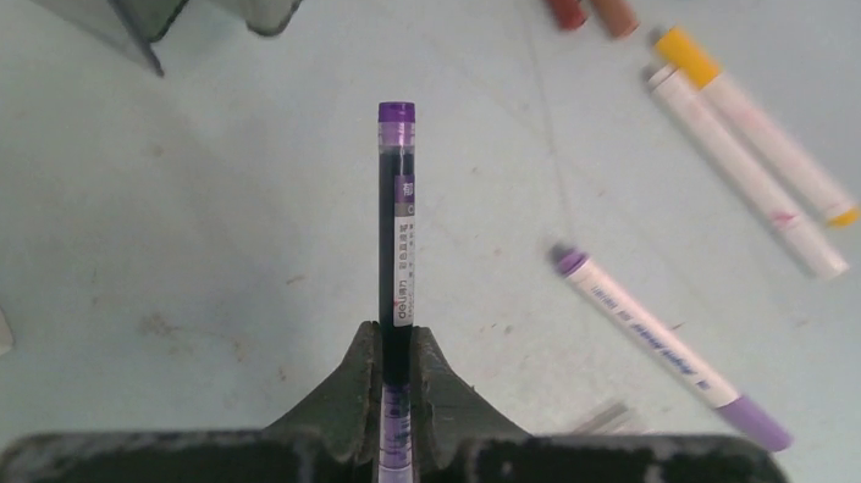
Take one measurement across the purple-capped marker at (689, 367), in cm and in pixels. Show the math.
Physical span: about 12.7 cm
Opposite edges: (554, 248), (782, 449)
Span in pixels = sqrt((782 - 554)^2 + (449 - 248)^2) = 304 px
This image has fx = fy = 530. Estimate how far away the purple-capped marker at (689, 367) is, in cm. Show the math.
Depth = focal length * physical span / span in pixels = 530 * 12.7 / 304 = 22.1 cm
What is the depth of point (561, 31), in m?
0.243
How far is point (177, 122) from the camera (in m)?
0.214
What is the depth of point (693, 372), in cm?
21.7
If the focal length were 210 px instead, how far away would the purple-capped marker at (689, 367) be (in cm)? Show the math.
Depth = focal length * physical span / span in pixels = 210 * 12.7 / 304 = 8.8 cm
